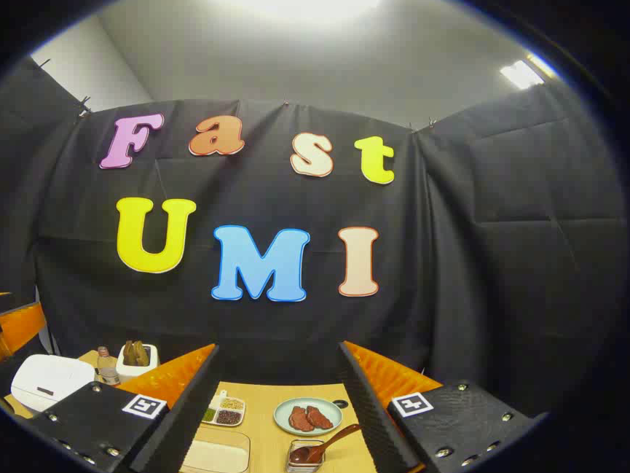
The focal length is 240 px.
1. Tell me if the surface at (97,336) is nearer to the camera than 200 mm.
No.
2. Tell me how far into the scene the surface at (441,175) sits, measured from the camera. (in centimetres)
97.3
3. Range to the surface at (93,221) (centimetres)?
63.2
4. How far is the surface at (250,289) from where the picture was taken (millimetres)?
795
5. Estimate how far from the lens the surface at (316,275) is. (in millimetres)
866
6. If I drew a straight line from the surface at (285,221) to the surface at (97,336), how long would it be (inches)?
38.4
